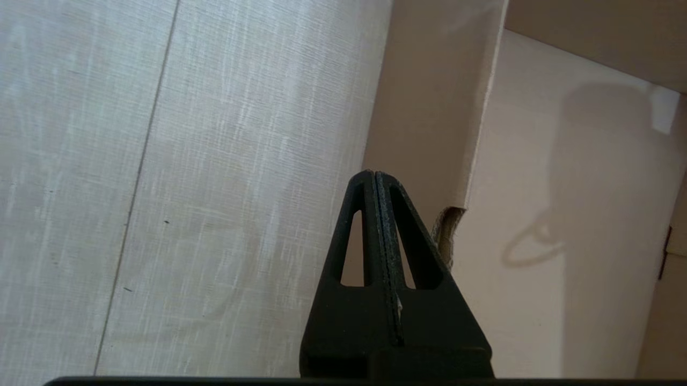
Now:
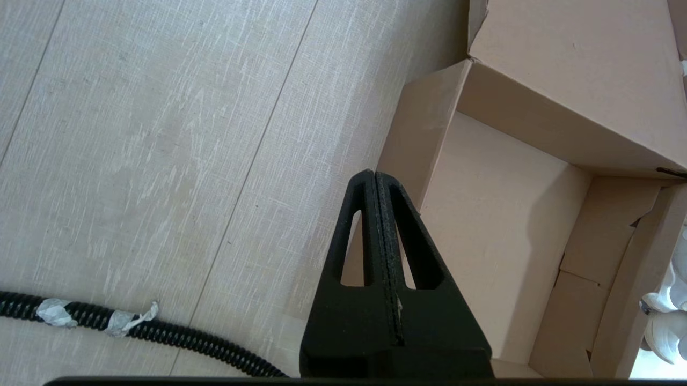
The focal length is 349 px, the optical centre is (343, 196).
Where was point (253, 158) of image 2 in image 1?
[146, 141]
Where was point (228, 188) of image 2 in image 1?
[109, 198]
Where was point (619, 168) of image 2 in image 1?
out of view
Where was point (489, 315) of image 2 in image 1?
[563, 336]
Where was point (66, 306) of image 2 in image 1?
out of view
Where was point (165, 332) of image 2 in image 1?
out of view
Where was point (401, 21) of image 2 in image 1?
out of view
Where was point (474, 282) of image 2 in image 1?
[538, 291]
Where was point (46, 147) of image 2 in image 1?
out of view
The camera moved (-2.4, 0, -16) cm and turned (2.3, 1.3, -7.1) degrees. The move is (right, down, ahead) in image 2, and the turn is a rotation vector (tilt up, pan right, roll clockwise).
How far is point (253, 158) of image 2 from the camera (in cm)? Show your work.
Same point in image 1: (146, 141)
Lens distortion: small
Without the rotation = (146, 141) rotated by (-2.3, -1.3, 7.1) degrees = (144, 130)
Disparity in x = 144 - 253 = -109 px
Pixels from centre = 144 - 343 = -199 px
Depth = (focal length * move right - pixels from centre * move ahead) / disparity = (349 * (-2.4) - (-199) * (-16)) / (-109) = (-837.6 - 3184) / (-109) = -4021.6 / (-109) = 36.9 cm
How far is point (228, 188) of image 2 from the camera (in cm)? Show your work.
Same point in image 1: (109, 198)
Lens distortion: small
Without the rotation = (109, 198) rotated by (-2.3, -1.3, 7.1) degrees = (98, 182)
Disparity in x = 98 - 228 = -130 px
Pixels from centre = 98 - 343 = -245 px
Depth = (focal length * move right - pixels from centre * move ahead) / disparity = (349 * (-2.4) - (-245) * (-16)) / (-130) = (-837.6 - 3920) / (-130) = -4757.6 / (-130) = 36.6 cm
